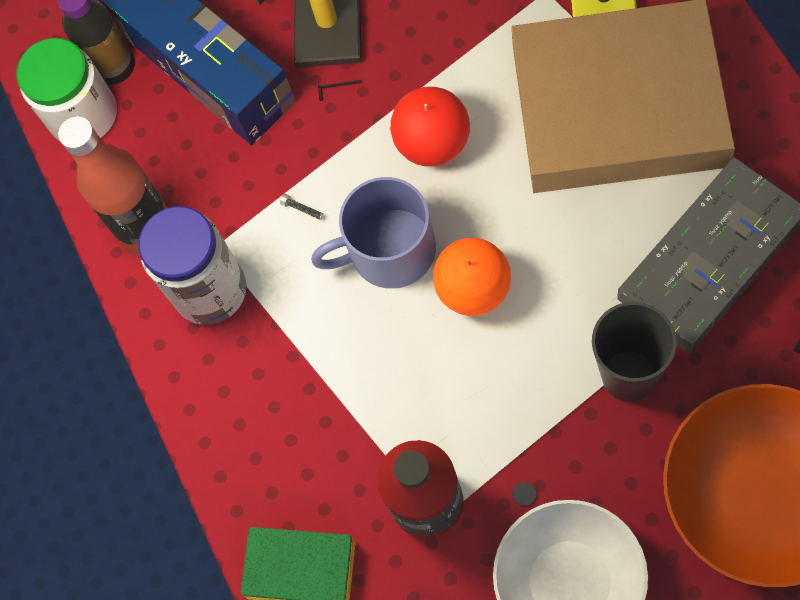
In camera coordinates, the spot at (653, 293) has a depth of one hundred thirty-three centimetres.
In camera coordinates, the sponge at (297, 565) has a depth of one hundred twenty-nine centimetres.
In camera coordinates, the bolt at (300, 207) has a depth of one hundred forty-three centimetres.
In camera coordinates, the box at (621, 96) has a depth of one hundred thirty-nine centimetres.
In camera coordinates, the cup at (632, 349) has a depth of one hundred thirty-four centimetres.
In camera coordinates, the spot at (507, 263) has a depth of one hundred thirty-five centimetres.
